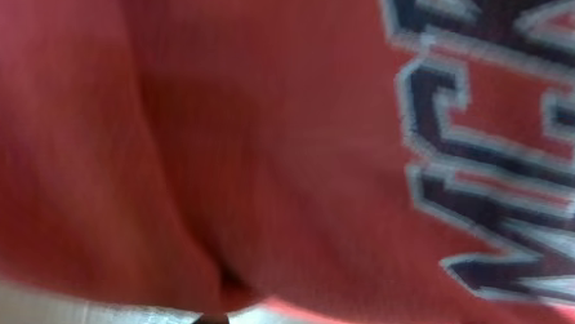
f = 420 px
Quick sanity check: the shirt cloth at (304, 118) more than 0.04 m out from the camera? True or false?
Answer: true
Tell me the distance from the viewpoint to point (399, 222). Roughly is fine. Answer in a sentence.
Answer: From the viewpoint of this photo, point (399, 222) is 0.09 m away.
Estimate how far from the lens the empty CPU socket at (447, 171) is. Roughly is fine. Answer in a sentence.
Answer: I don't see the empty CPU socket anywhere in the frame.
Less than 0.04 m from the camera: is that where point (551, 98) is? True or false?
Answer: false
